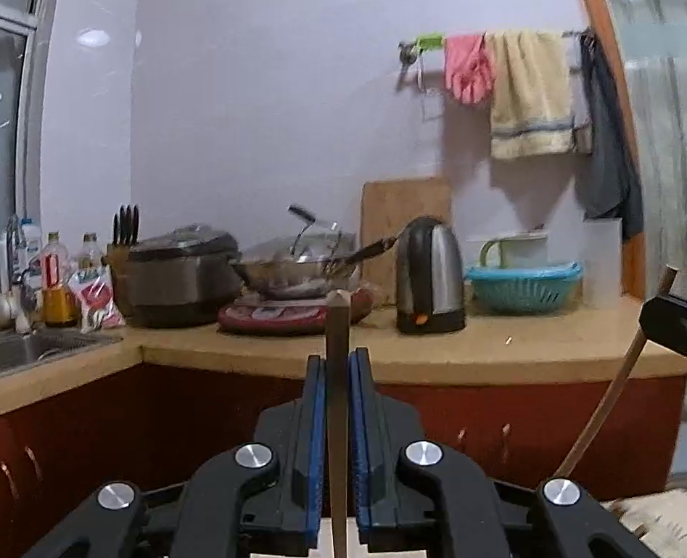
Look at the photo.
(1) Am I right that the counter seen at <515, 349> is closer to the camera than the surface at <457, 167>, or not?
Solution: yes
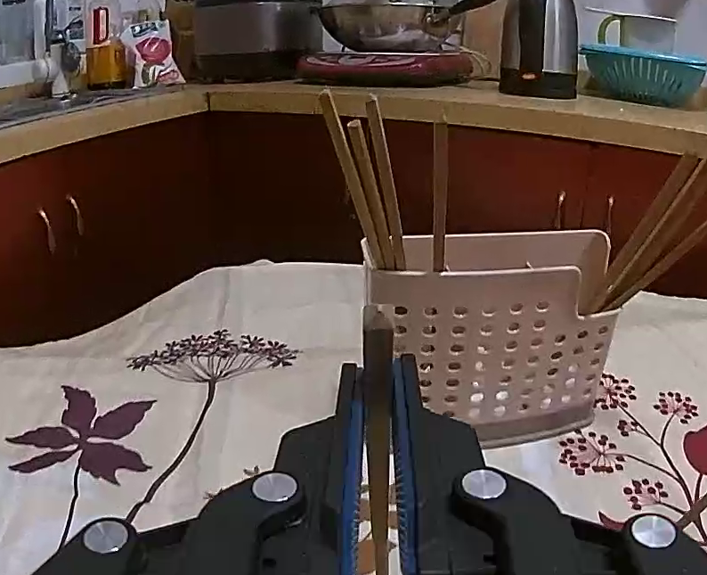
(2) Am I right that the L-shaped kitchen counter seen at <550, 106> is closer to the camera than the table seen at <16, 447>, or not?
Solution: no
